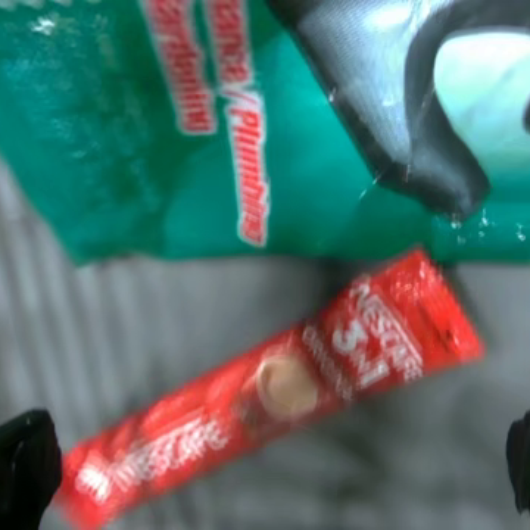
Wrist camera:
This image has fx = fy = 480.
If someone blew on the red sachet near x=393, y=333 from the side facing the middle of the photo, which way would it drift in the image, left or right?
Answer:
right
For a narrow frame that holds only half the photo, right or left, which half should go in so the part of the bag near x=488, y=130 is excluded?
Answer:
left
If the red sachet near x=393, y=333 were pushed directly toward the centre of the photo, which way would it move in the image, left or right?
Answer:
left
